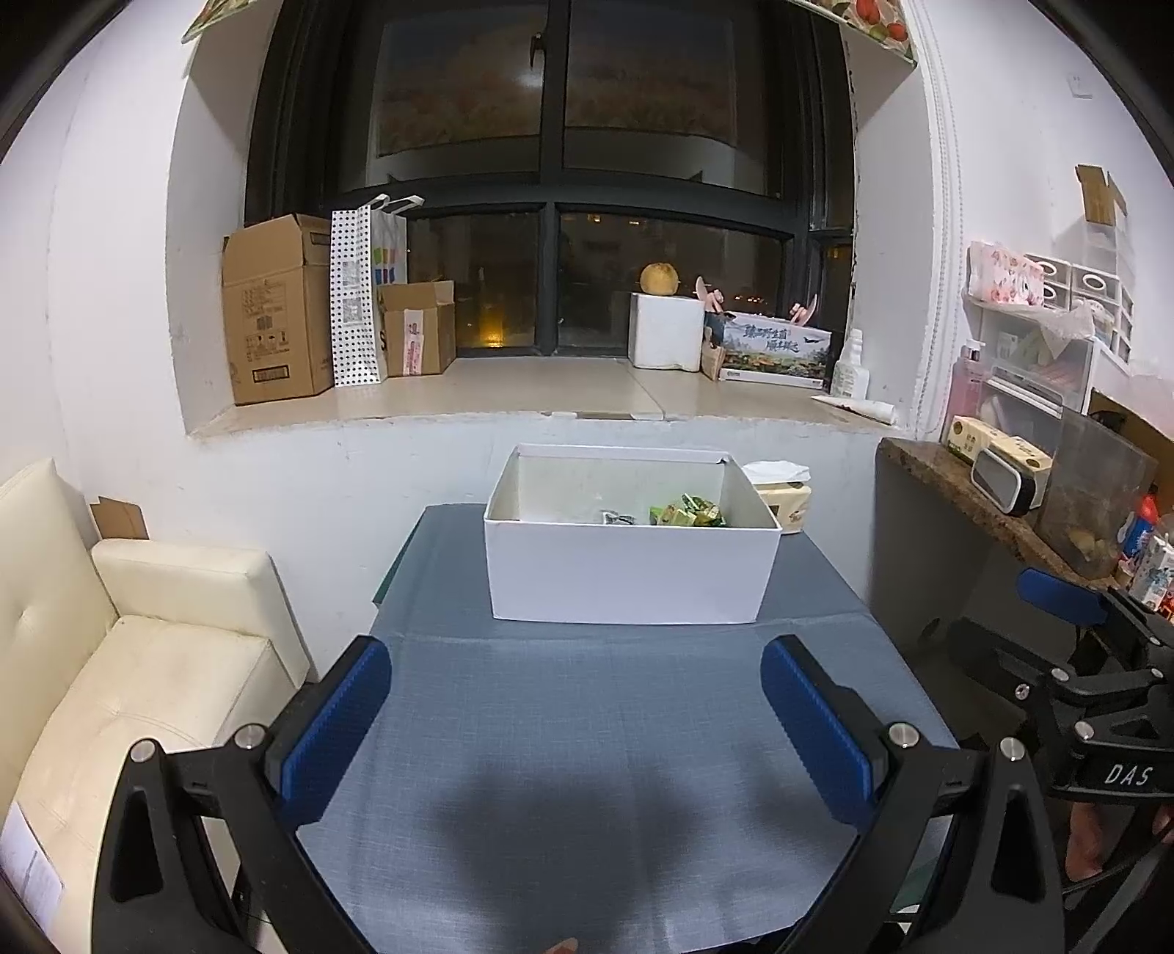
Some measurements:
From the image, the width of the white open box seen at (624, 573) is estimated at 28 cm.
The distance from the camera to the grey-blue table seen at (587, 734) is 34 cm.
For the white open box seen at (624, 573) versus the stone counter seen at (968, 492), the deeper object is the stone counter.
